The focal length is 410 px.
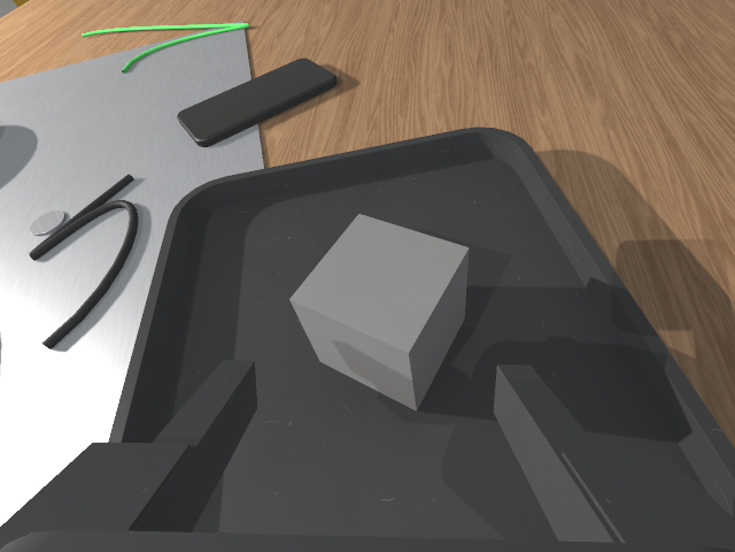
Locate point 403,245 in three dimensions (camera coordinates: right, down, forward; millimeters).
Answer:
(15, -13, 172)

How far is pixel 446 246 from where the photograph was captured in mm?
168

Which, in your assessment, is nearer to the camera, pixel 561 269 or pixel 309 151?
pixel 561 269

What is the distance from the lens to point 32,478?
0.625 feet

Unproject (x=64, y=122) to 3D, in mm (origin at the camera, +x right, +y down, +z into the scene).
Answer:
(-308, -156, 422)

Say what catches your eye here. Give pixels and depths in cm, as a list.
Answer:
- tray (361,435): 17.8 cm
- block (385,306): 15.4 cm
- phone (255,101): 37.3 cm
- coin (47,223): 31.2 cm

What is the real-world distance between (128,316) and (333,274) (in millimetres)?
151

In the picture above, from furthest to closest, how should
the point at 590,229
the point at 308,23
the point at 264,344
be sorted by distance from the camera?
the point at 308,23 > the point at 590,229 > the point at 264,344

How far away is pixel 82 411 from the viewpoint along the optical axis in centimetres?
20.9

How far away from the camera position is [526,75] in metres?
0.354

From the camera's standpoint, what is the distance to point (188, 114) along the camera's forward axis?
0.376 meters

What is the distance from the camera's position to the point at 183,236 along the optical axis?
0.265m

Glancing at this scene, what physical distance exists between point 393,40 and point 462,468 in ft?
1.387

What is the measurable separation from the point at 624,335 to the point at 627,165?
141 mm

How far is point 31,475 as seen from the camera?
192 mm

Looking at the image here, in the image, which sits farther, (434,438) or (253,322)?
(253,322)

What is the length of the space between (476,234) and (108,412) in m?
0.216

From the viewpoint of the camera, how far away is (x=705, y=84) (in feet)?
1.014
